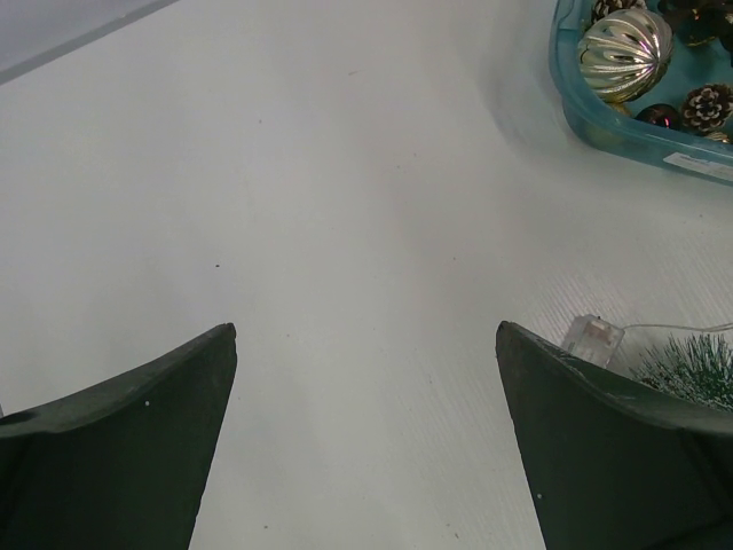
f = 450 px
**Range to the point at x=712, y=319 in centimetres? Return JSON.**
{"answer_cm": 38.8}

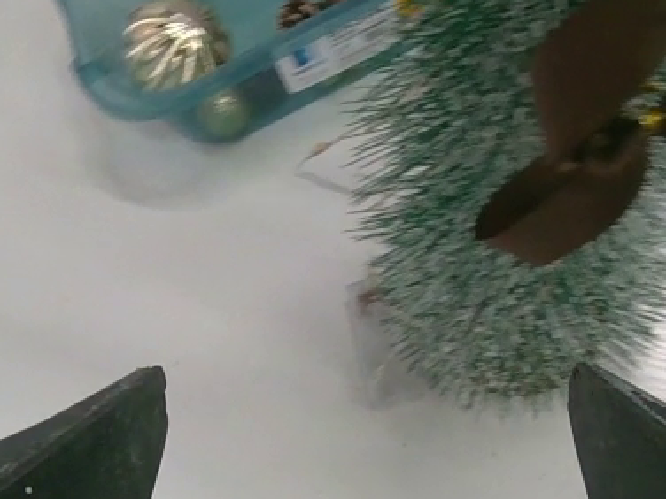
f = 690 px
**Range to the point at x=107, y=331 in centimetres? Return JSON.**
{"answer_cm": 47.8}

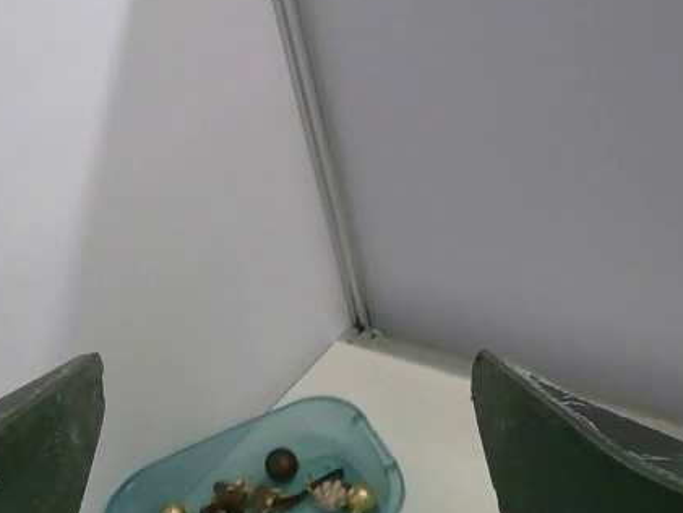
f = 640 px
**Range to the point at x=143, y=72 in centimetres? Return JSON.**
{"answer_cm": 75.7}

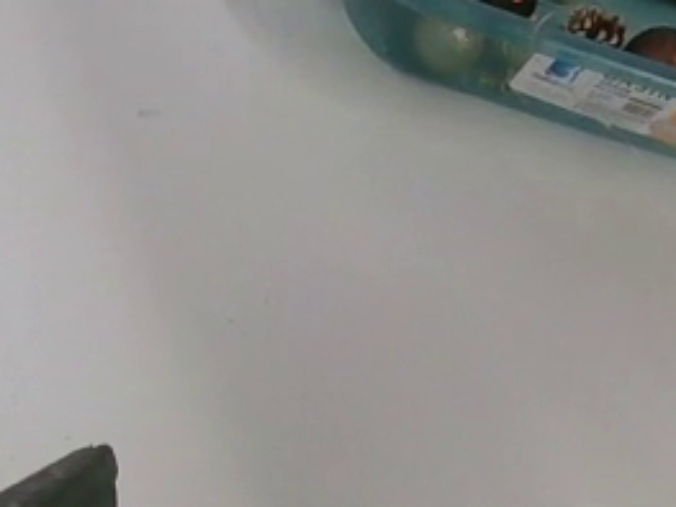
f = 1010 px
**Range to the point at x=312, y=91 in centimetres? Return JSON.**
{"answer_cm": 54.2}

